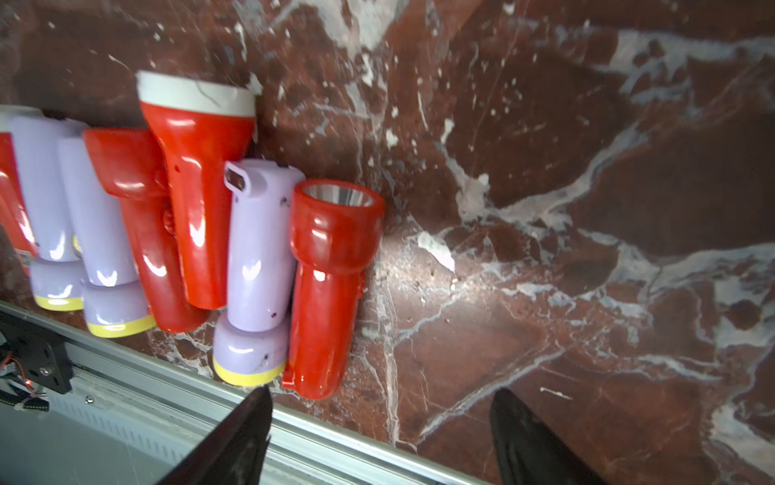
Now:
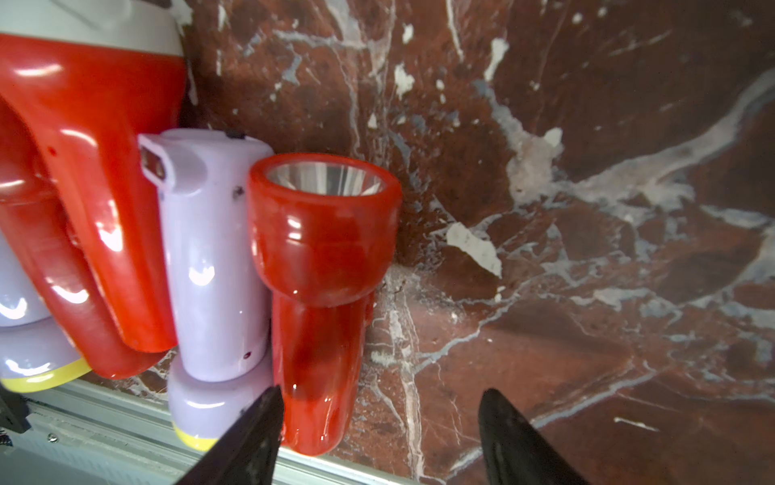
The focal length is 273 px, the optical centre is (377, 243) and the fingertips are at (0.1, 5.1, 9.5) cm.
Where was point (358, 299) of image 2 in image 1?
[355, 272]
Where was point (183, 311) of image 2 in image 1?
[237, 276]
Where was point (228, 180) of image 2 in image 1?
[279, 192]
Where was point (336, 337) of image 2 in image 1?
[338, 301]
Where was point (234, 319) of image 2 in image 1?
[269, 286]
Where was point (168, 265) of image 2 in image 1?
[231, 245]
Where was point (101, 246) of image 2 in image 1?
[189, 229]
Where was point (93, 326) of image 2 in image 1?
[165, 288]
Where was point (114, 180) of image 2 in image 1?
[206, 188]
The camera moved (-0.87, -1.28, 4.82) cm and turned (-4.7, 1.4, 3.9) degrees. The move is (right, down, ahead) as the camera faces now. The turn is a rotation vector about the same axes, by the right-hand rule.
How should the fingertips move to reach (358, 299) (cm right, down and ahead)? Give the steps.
Match in image 1: (355, 272)
Lens distortion: small
Corrected for the turn = (355, 272) rotated by (4.7, -1.4, -3.9) degrees = (350, 251)
Parallax in y = 251 - 299 = -48 px
Pixels from centre = 251 - 243 = 8 px
Depth = (focal length · move down - pixels from centre · move ahead) / parallax = (273 · (-1.28) - 8 · 4.82) / (-48) = (-349.44 - 38.56) / (-48) = -388 / (-48) = 8.1 cm
Right of the camera ≈ -0.6 cm
Down from the camera ≈ 1.5 cm
Offset = (right, down, depth) - fingertips = (-0.6, 1.5, 8.1) - (0.1, 5.1, 9.5) = (-0.7, -3.6, -1.4) cm
Would closing now pinch that exact spot? no
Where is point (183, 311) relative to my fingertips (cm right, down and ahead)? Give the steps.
Match in image 1: (237, 276)
Lens distortion: small
Corrected for the turn = (237, 276) rotated by (4.7, -1.4, -3.9) degrees = (231, 263)
Parallax in x = 231 - 183 = 48 px
Pixels from centre = 231 - 377 = -146 px
Depth = (focal length · move right - pixels from centre · move ahead) / parallax = (273 · (-0.87) - (-146) · 4.82) / 48 = (-237.51 - (-703.72)) / 48 = 466.21 / 48 = 9.7 cm
Right of the camera = (x - centre x) · depth / focal length = (183 - 377) · 9.7 / 273 = -6.9 cm
Down from the camera = (y - centre y) · depth / focal length = (311 - 243) · 9.7 / 273 = 2.4 cm
Offset = (right, down, depth) - fingertips = (-6.9, 2.4, 9.7) - (0.1, 5.1, 9.5) = (-7.0, -2.7, 0.2) cm
Would closing now pinch that exact spot? no
